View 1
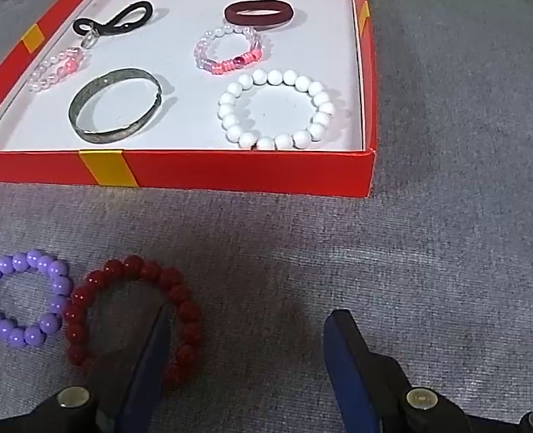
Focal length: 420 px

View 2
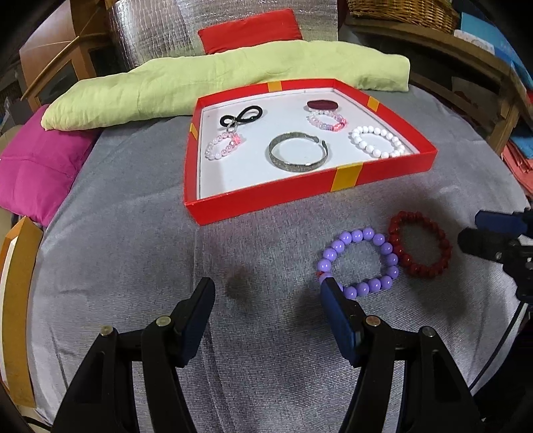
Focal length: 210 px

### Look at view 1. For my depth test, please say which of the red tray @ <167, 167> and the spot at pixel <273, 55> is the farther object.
spot at pixel <273, 55>

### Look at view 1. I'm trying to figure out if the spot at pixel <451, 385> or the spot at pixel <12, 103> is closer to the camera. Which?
spot at pixel <451, 385>

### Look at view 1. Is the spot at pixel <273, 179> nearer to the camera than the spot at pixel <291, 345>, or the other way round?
spot at pixel <291, 345>

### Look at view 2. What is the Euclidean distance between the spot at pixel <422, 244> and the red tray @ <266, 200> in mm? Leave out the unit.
138

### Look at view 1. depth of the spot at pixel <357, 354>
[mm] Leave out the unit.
98

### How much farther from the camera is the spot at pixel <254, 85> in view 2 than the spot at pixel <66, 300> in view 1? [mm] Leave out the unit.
128

